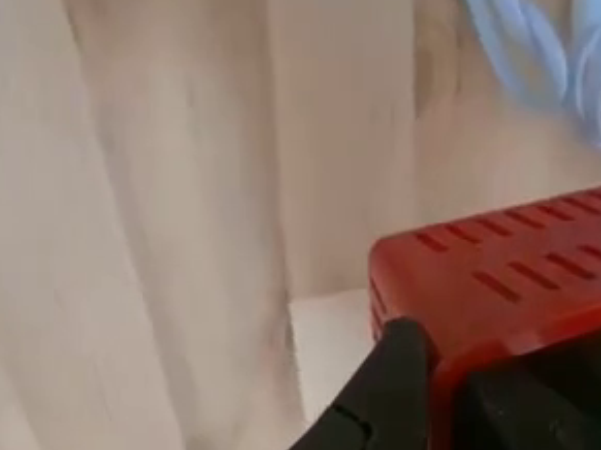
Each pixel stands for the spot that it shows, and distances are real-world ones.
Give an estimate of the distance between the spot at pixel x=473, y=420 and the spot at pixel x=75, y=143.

14.9 centimeters

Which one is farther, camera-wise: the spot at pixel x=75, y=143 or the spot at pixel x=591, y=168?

the spot at pixel x=591, y=168

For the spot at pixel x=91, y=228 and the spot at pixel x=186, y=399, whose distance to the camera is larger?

the spot at pixel x=186, y=399

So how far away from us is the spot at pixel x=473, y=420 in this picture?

7.7 centimeters

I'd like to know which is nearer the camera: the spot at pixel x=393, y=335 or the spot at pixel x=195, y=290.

the spot at pixel x=393, y=335

